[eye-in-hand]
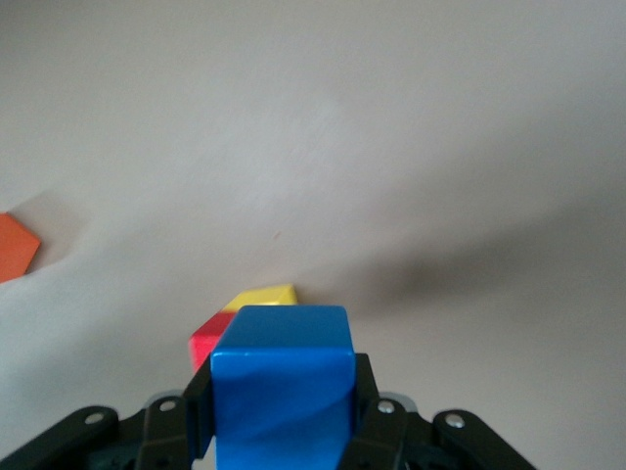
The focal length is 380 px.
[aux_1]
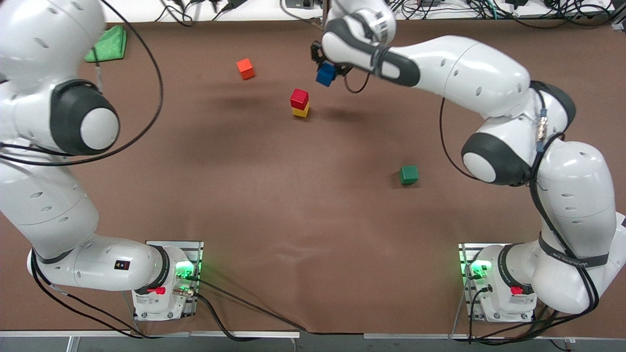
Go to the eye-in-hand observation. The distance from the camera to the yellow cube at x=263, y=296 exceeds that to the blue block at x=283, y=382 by 7.6 in.
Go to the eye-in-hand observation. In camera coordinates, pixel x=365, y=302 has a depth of 13.0 in.
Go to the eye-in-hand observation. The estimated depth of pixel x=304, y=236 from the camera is 12.9 in.
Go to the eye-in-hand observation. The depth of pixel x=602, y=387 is 12.2 in.
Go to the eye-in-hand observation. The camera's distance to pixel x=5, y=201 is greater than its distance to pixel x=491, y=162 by 3.2 in.
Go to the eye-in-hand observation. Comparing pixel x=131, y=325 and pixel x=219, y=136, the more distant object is pixel x=131, y=325.
